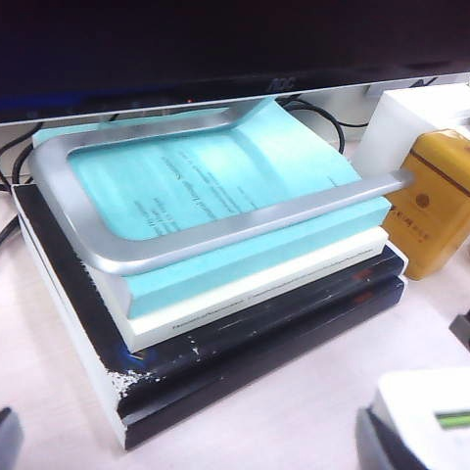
Horizontal and vertical move so the jaws point at the charger at pixel (446, 418)?
Answer: 5.8 centimeters to the right, 0.5 centimeters down
my fingertips and the silver monitor stand at pixel (202, 246), less than 9.9 centimeters apart? True or false?
Answer: False
